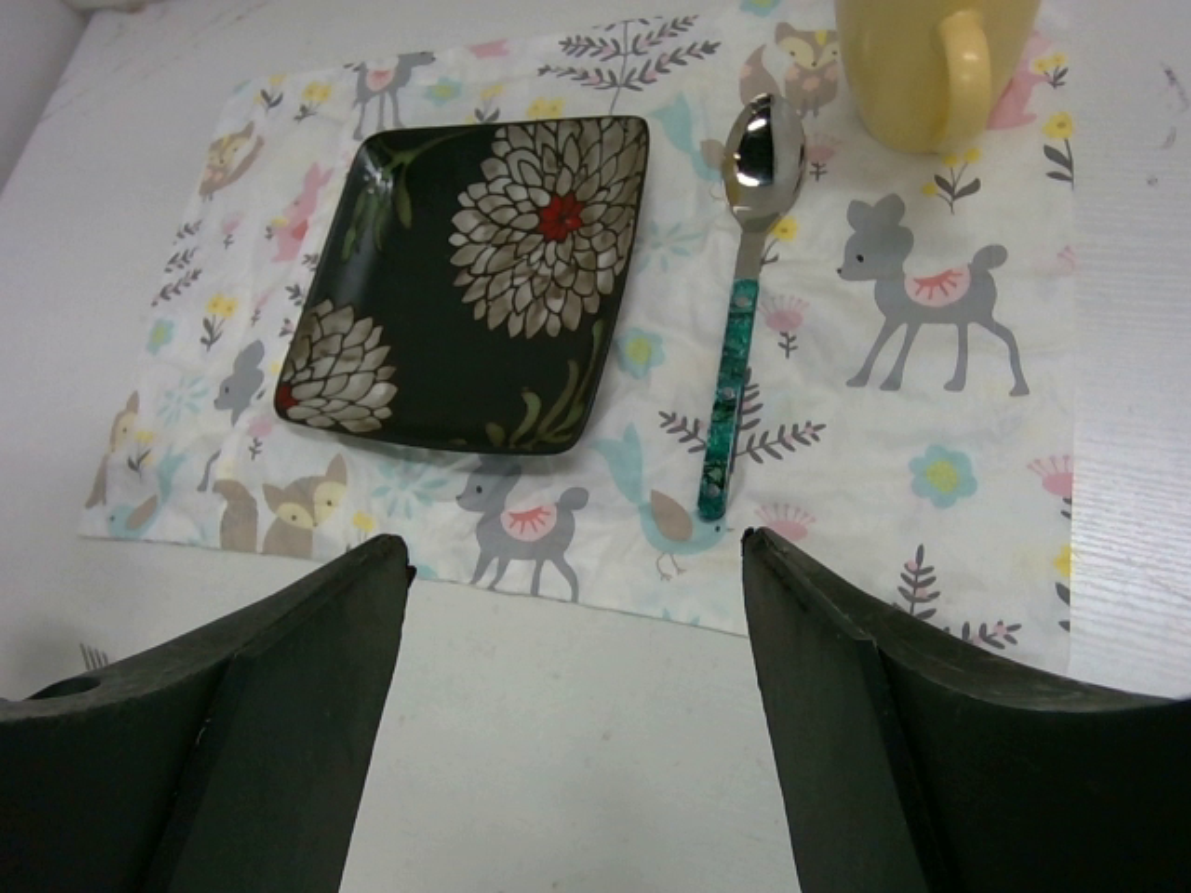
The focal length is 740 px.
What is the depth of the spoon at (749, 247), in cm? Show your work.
Physical size ≈ 20.5 cm
Edges: (705, 517), (775, 97)
Apparent size = √((775 - 705)² + (517 - 97)²) = 426 px
Depth = focal length · physical size / apparent size = 740 · 20.5 / 426 = 35.6 cm
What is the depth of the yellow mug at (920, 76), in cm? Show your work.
Physical size ≈ 6.7 cm
Edges: (845, 76), (1011, 76)
Apparent size = 1011 - 845 = 166 px
Depth = focal length · physical size / apparent size = 740 · 6.7 / 166 = 29.9 cm
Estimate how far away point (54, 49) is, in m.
0.662
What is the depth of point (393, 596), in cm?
13.7
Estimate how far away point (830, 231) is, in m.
0.349
